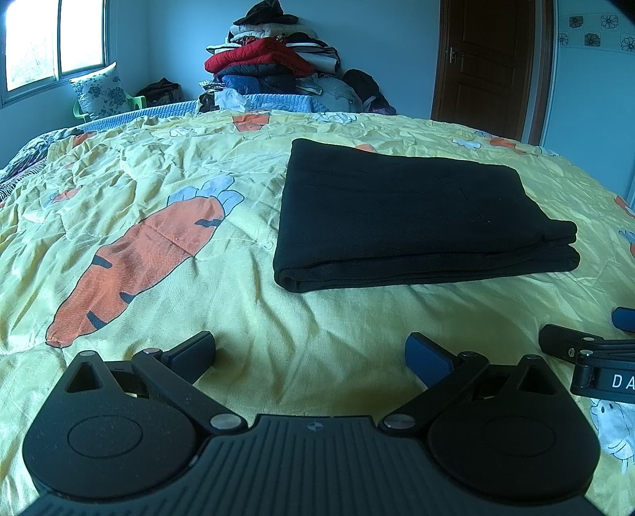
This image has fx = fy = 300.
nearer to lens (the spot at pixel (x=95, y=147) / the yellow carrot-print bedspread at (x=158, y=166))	the yellow carrot-print bedspread at (x=158, y=166)
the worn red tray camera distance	worn red tray not visible
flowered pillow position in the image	(x=103, y=93)
